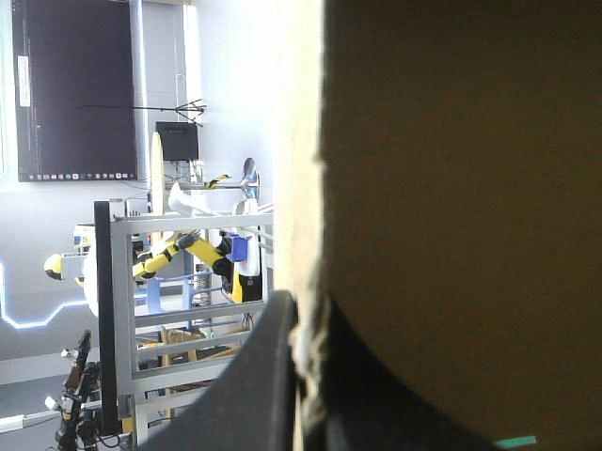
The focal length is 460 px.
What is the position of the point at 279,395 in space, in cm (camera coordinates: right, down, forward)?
(-0.3, 3.0, 7.3)

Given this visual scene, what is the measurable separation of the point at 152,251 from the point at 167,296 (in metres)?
0.695

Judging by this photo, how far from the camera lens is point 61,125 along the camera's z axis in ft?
17.380

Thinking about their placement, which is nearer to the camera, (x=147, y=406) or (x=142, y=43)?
(x=147, y=406)

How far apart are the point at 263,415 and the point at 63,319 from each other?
19.284 feet

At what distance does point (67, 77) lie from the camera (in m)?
5.303

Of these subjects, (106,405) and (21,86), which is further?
(21,86)

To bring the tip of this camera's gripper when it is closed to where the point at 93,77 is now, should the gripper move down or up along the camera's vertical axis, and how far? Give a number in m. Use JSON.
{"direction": "up", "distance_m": 1.482}

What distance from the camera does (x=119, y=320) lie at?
1.902 metres

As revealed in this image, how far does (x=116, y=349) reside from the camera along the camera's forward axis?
188.6 cm

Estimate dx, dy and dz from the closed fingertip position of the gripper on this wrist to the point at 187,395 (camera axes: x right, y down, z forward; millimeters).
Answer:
(-459, 777, 1843)

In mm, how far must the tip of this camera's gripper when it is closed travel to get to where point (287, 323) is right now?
24

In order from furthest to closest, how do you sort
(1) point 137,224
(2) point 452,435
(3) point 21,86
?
1. (3) point 21,86
2. (1) point 137,224
3. (2) point 452,435

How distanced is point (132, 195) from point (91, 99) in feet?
3.940

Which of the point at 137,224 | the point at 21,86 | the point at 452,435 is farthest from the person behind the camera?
the point at 21,86

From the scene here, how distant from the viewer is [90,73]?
17.758ft

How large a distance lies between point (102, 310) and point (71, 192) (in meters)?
3.955

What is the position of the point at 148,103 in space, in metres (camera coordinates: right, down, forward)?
(-1.824, -1.213, 5.728)

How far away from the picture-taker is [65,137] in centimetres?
531.9

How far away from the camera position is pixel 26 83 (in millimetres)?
5134

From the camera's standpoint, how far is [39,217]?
5.168m

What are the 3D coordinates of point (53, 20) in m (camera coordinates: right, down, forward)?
(-2.715, -2.037, 5.237)

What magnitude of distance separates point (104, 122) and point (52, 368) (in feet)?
9.169

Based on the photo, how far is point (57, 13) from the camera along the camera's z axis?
5.259 metres

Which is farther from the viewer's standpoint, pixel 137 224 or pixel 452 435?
pixel 137 224

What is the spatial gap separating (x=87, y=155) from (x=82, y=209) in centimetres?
62.6

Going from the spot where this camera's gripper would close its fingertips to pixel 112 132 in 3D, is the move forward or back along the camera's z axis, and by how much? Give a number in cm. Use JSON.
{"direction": "forward", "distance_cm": 541.9}
